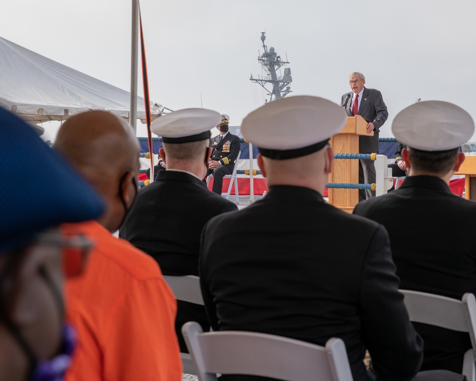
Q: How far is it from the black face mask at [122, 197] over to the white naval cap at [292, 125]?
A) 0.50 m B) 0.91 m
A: A
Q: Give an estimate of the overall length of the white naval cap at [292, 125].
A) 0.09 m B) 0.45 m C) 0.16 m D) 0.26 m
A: D
